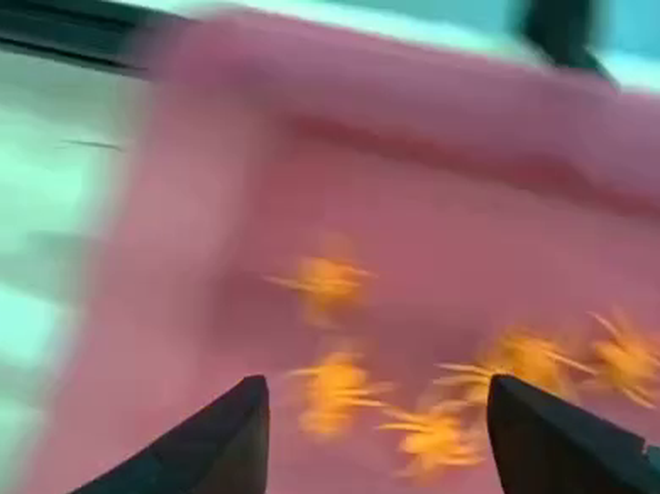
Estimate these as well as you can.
Question: Which side of the orange spider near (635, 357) is its far side from the gripper, right or left, as the camera sees it?
Answer: right

Question: Suppose the left side of the image were blacked out. Would the orange spider be hidden?
Answer: no

